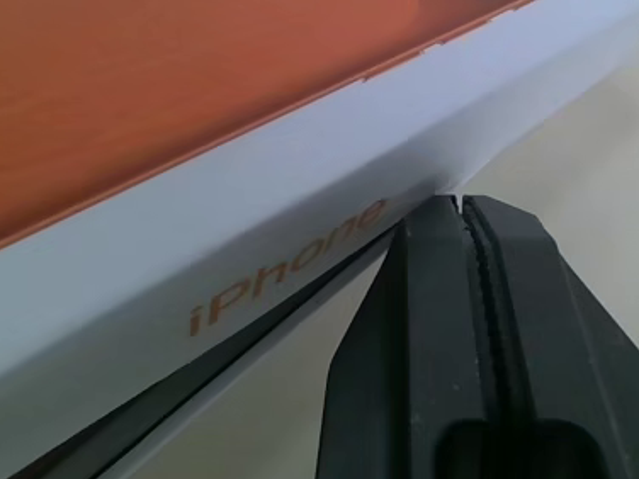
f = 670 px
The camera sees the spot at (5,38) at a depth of 7 centimeters.
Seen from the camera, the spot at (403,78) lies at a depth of 8 centimeters.
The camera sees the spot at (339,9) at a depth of 8 centimeters.
